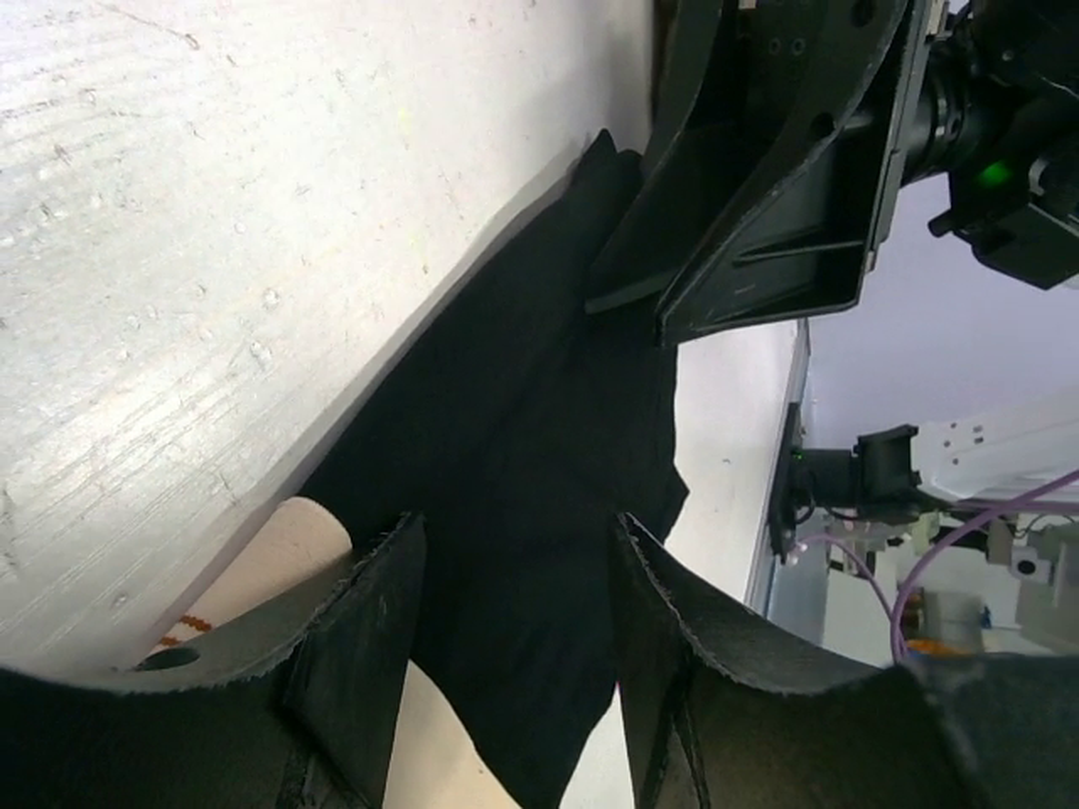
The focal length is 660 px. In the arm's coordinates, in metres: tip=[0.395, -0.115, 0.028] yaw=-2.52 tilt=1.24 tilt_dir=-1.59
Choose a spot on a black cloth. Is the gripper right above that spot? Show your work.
Black cloth: pixel (518, 428)
Where the gripper would land: (433, 511)
Offset right in the picture ≈ 0.039 m
Offset up in the picture ≈ 0.020 m
Picture right, in the arm's axes = (cos(yaw), sin(yaw)) = (cos(-2.52), sin(-2.52)) = (-0.813, -0.582)
Picture up, in the arm's axes = (-sin(yaw), cos(yaw)) = (0.582, -0.813)
Move = offset right × picture right + offset up × picture up = 0.039 × (-0.813, -0.582) + 0.020 × (0.582, -0.813) = (-0.020, -0.039) m
Goal = tip + move = (0.395, -0.115) + (-0.020, -0.039) = (0.375, -0.154) m
Length of the move = √((-0.020)² + (-0.039)²) = 0.044 m
Lined up (within 0.02 m)? 0.044 ≥ 0.02, so no
